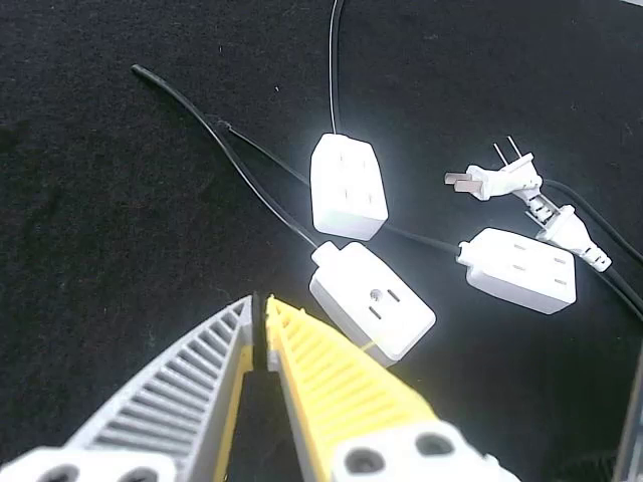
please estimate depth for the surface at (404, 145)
The estimated depth of the surface at (404, 145) from the camera is 0.253m.
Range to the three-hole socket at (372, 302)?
The three-hole socket at (372, 302) lies at roughly 0.183m from the camera.
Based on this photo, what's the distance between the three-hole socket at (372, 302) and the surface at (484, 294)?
The three-hole socket at (372, 302) and the surface at (484, 294) are 0.074m apart.
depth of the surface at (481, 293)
The surface at (481, 293) has a depth from the camera of 0.224m.
